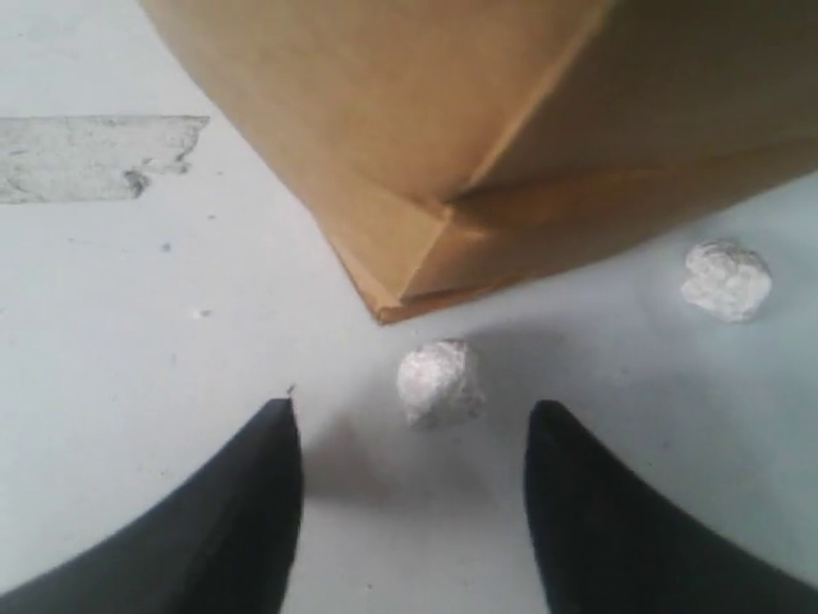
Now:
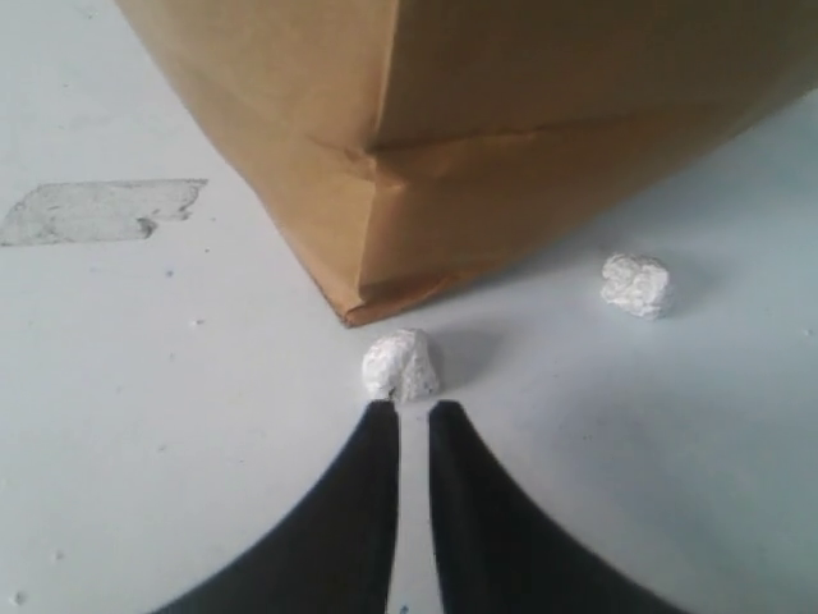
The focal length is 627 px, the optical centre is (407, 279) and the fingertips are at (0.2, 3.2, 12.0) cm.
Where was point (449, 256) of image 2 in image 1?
[518, 271]
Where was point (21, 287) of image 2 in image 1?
out of view
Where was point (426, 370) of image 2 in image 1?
[474, 396]
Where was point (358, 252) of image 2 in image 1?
[408, 273]
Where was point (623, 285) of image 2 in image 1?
[712, 287]
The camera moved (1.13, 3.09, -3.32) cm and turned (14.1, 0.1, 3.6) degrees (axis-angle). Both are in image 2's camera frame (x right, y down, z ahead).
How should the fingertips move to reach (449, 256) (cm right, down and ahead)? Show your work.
Match in image 1: (518, 271)
Lens distortion: small
Corrected for the turn = (518, 271) rotated by (-14.1, -0.1, -3.6) degrees = (524, 421)
Disparity in y = 421 − 256 = 165 px
Pixels from centre = 421 − 279 = 142 px
Depth = (focal length × move down − pixels from centre × move ahead) / disparity = (627 × 3.09 − 142 × (-3.32)) / 165 = (1937.43 − (-471.44)) / 165 = 2408.87 / 165 = 14.6 cm
Right of the camera = (x − centre x) × depth / focal length = (449 − 407) × 14.6 / 627 = 1.0 cm
Down from the camera = (y − centre y) × depth / focal length = (256 − 279) × 14.6 / 627 = -0.5 cm
Offset = (right, down, depth) − fingertips = (1.0, -0.5, 14.6) − (0.2, 3.2, 12.0) = (0.8, -3.7, 2.6) cm
Is that point where the fingertips would close? no
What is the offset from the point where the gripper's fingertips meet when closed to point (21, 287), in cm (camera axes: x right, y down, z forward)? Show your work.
Match in image 1: out of view, so can't triangulate
Depth ≈ 15.7 cm
Right of the camera = (x − centre x) × depth / focal length = (21 − 407) × 15.7 / 627 = -9.7 cm
Down from the camera = (y − centre y) × depth / focal length = (287 − 279) × 15.7 / 627 = 0.2 cm
Offset = (right, down, depth) − fingertips = (-9.7, 0.2, 15.7) − (0.2, 3.2, 12.0) = (-9.9, -3.0, 3.7) cm
Is that point where the fingertips would close? no
